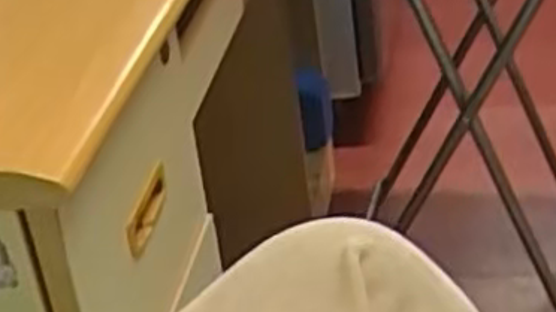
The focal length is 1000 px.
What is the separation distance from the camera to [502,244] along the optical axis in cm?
178.4

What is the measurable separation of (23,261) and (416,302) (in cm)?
36.0

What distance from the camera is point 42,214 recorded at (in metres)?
0.616

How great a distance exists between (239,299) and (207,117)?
153.7cm

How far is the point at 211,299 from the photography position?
1.282 feet

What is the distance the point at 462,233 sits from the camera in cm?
177.9

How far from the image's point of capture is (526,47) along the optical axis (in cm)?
215.4

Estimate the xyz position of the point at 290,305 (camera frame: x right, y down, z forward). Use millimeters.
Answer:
(5, 54, 367)

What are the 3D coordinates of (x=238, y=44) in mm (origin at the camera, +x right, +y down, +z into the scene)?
(-67, -190, 1699)

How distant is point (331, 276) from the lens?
14.58 inches

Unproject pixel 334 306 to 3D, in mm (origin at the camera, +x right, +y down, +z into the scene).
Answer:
(20, 54, 358)

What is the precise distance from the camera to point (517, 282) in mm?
1679

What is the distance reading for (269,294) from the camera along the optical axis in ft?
1.233

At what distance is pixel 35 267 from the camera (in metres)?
0.668
